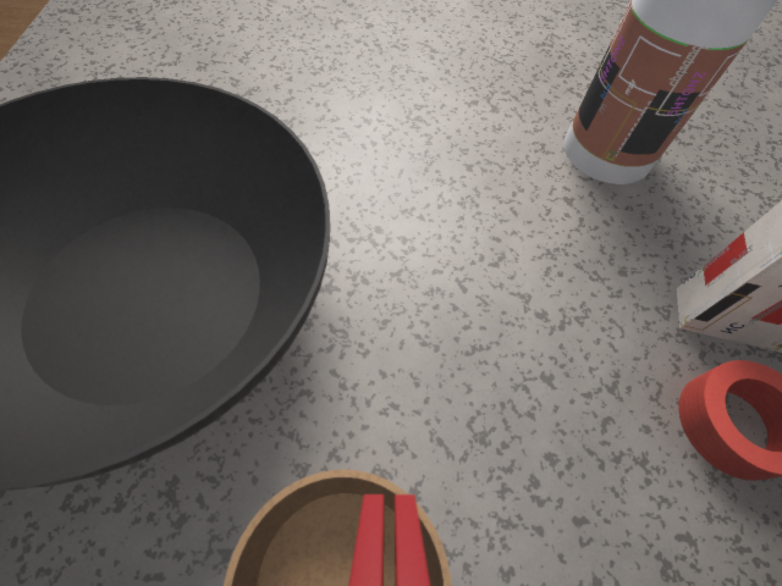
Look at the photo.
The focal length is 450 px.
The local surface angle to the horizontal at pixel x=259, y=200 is 43°.
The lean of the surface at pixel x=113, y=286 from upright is 90°.
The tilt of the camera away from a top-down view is 30°.
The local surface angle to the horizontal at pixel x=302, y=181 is 67°.
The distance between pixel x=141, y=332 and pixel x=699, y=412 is 261 millimeters.
